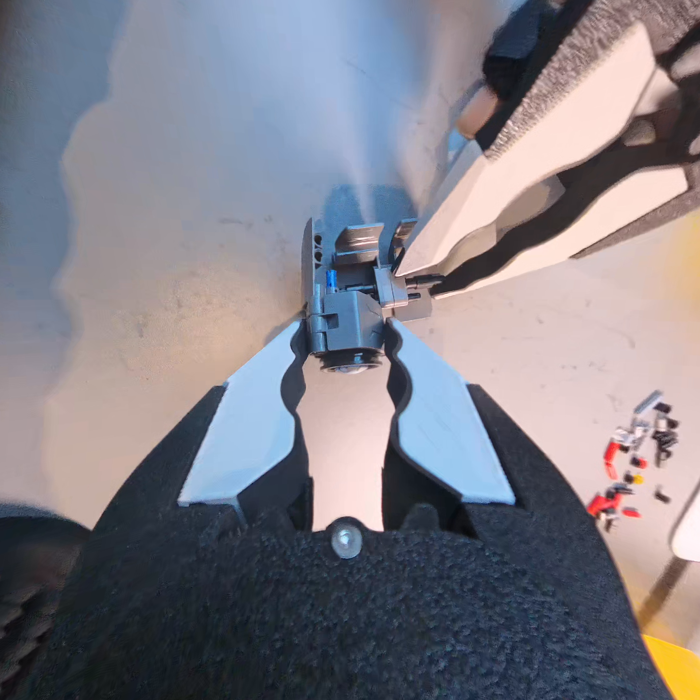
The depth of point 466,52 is 15.0 cm.
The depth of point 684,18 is 7.2 cm.
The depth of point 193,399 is 16.1 cm.
